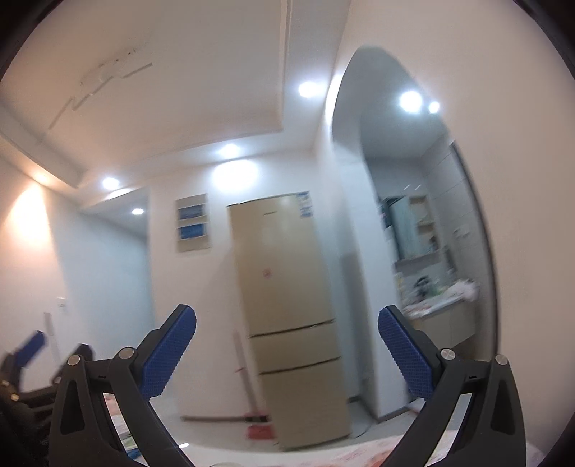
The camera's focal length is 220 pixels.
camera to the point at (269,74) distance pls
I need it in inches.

It's 48.8 in away.

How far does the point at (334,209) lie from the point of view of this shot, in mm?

Roughly 1756 mm from the viewpoint.

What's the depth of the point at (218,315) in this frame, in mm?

Estimated at 1687 mm.

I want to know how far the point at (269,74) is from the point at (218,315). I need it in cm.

The distance is about 190.5 cm.

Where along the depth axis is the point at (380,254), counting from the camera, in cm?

That's 140.7 cm.

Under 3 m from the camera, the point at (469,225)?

yes

